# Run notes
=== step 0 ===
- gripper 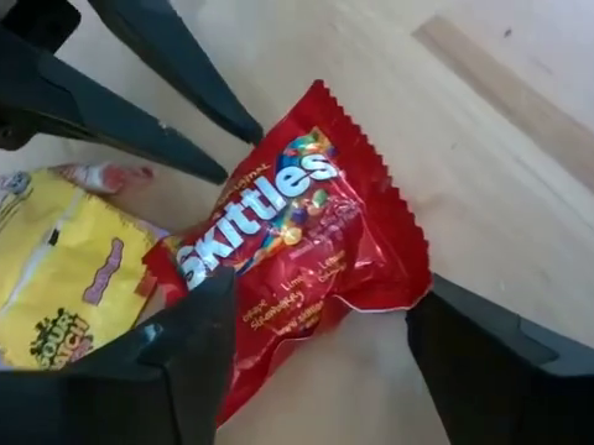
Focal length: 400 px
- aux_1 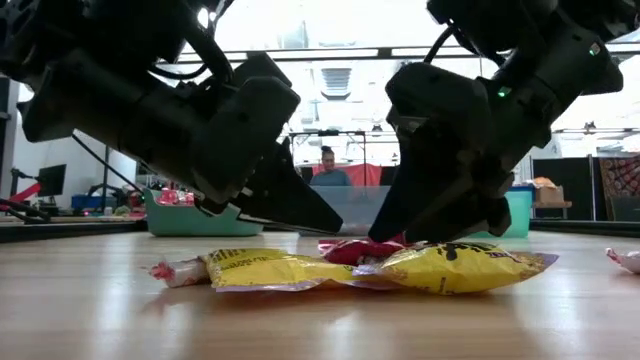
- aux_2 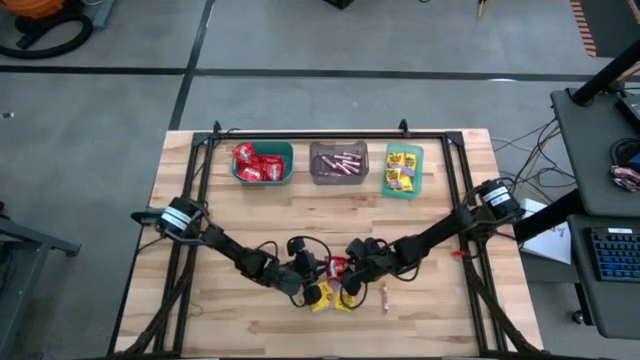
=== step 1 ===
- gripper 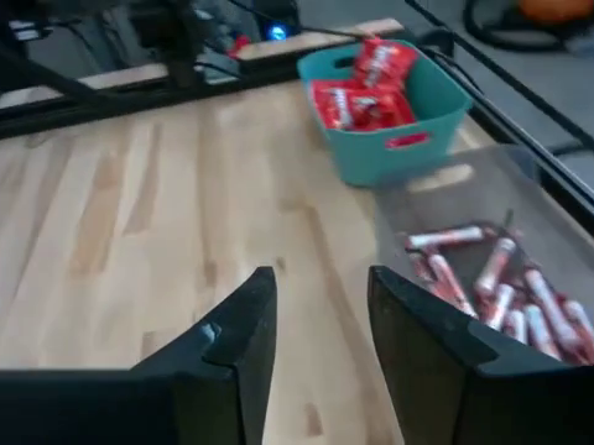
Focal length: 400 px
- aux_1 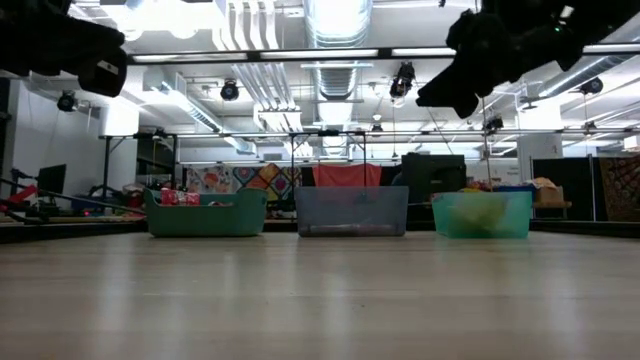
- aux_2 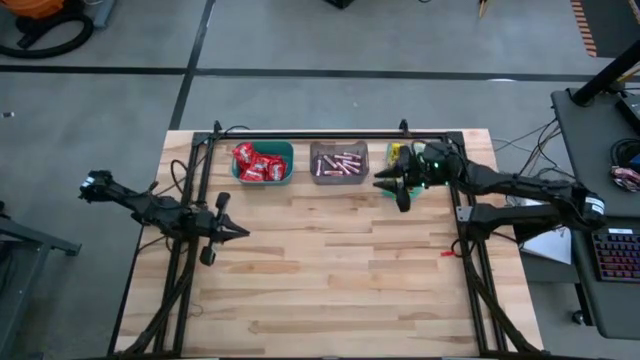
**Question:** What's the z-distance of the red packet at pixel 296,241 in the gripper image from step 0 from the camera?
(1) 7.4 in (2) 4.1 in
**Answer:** 2

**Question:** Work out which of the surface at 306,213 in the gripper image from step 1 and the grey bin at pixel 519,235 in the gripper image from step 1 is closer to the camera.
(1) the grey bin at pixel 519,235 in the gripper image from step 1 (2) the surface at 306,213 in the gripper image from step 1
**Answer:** 1

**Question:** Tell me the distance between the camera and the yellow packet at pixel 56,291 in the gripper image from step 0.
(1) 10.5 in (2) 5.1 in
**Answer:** 2

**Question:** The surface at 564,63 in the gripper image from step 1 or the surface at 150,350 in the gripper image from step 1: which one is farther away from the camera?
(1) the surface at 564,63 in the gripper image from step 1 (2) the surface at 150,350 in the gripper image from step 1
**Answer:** 1

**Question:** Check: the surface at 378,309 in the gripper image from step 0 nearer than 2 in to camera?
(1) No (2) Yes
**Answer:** 1

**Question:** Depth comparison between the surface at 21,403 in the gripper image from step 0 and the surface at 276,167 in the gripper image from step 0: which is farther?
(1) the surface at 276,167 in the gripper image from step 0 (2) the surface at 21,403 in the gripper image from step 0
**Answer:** 1

